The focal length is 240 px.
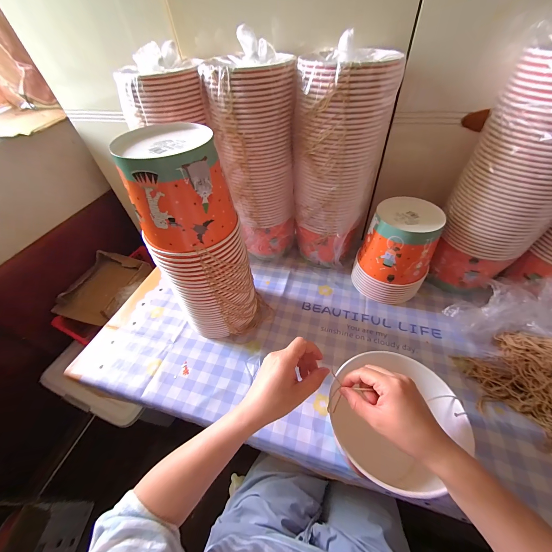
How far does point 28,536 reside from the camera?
685 mm

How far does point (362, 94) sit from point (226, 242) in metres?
0.31

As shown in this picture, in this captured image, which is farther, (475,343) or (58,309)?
(58,309)

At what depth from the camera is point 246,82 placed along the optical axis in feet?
1.30

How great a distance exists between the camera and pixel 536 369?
0.41 m

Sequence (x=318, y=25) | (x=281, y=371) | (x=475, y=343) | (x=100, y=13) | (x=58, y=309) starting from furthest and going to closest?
1. (x=100, y=13)
2. (x=58, y=309)
3. (x=318, y=25)
4. (x=475, y=343)
5. (x=281, y=371)

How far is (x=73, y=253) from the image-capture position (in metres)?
1.03

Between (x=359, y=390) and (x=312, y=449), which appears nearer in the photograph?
(x=359, y=390)

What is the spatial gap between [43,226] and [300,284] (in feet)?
3.82

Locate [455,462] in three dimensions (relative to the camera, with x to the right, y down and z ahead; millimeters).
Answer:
(169, 176, 226)

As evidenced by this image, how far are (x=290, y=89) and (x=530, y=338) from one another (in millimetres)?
633

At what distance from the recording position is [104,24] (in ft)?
4.55

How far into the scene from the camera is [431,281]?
24.29 inches

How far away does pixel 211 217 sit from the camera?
348 mm

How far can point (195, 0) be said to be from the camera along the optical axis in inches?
22.40

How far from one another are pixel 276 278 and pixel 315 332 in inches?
7.61

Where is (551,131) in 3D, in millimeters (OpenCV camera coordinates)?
(381, -201, 332)

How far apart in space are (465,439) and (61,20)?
2.22m

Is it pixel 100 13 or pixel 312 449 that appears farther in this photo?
pixel 100 13

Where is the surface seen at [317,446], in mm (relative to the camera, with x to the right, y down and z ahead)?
(69, 283, 399)

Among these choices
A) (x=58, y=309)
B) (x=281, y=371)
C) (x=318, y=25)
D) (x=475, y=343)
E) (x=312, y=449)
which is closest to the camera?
(x=281, y=371)

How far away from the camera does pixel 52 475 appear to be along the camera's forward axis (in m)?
0.97

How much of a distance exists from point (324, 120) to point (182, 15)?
0.49 meters
